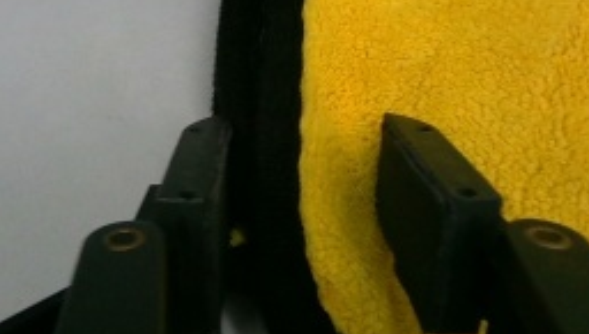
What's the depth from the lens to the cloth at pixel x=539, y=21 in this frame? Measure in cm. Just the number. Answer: 12.3
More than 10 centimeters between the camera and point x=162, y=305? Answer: no
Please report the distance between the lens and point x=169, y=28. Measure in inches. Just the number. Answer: 5.0
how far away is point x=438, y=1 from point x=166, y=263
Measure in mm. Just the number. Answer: 95
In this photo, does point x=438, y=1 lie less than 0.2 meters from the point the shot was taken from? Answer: yes
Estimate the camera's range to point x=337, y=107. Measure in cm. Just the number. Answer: 10.7
